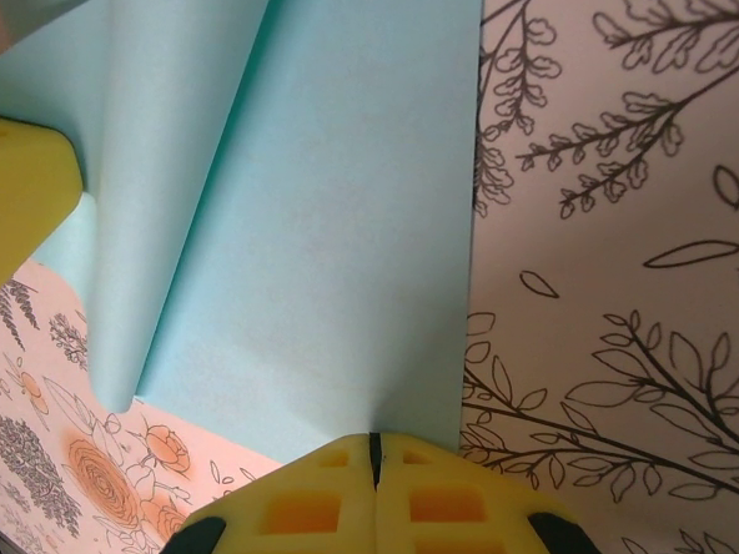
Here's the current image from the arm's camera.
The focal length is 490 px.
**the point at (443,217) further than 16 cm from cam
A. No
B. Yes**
A

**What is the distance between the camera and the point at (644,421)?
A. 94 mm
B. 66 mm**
B

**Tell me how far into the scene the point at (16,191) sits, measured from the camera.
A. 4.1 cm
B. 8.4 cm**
B

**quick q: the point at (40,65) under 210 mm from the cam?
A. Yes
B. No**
A

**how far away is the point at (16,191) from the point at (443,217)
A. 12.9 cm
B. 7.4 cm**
B

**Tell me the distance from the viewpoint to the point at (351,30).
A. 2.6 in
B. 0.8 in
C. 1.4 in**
A

